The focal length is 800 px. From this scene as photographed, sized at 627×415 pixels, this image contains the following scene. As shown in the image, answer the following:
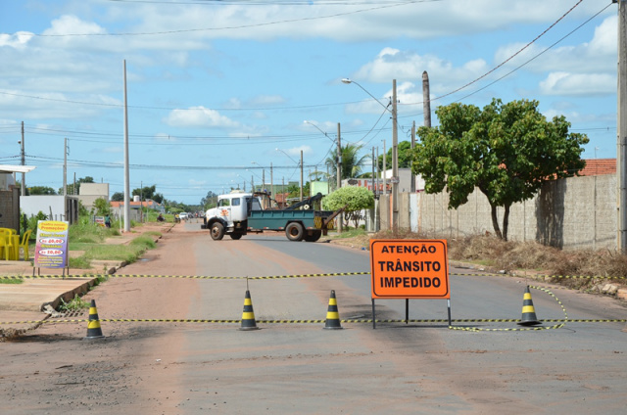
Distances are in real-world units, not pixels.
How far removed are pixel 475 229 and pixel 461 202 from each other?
4.01 meters

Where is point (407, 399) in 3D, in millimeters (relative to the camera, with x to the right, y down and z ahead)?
(858, 1766, 7363)

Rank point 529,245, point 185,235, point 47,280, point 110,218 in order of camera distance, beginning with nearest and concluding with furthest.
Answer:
point 47,280 < point 529,245 < point 185,235 < point 110,218

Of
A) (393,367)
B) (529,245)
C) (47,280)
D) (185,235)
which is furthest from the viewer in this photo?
(185,235)

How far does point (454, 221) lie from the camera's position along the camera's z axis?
35.7 metres

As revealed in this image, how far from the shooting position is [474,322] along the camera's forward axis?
12.8m

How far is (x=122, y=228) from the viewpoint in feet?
219

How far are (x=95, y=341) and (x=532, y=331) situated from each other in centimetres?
625

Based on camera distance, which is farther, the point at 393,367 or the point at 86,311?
the point at 86,311

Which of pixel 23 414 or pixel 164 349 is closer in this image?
pixel 23 414

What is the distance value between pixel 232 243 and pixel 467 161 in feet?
60.3

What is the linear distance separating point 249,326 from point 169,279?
926 centimetres

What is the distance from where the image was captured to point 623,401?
7.23m

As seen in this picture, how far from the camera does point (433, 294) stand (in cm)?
1240

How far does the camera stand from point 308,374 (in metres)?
8.59

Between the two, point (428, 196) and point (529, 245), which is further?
point (428, 196)

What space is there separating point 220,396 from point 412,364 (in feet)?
8.22

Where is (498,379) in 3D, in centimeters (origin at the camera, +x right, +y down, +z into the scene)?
(190, 177, 825)

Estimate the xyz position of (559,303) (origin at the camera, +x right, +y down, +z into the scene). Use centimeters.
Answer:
(465, 182, 1515)

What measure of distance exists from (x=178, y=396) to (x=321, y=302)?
7.69m

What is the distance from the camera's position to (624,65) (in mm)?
18328

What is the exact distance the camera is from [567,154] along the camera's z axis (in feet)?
84.6

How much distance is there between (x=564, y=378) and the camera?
27.2 feet
